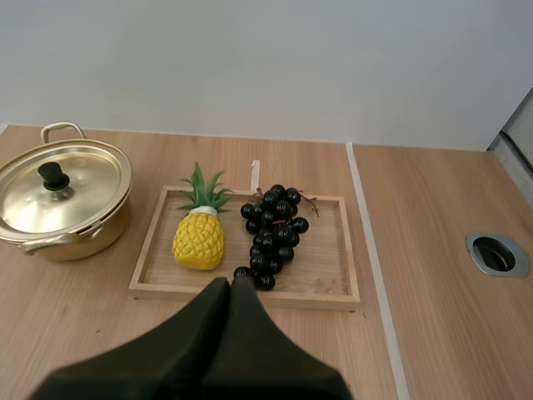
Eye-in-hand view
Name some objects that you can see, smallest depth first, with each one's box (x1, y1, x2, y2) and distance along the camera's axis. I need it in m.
- yellow toy pineapple: [172, 162, 232, 270]; 0.358 m
- gold metal pot: [0, 122, 132, 261]; 0.371 m
- black grape bunch: [234, 184, 309, 291]; 0.373 m
- wooden tray: [129, 187, 360, 311]; 0.402 m

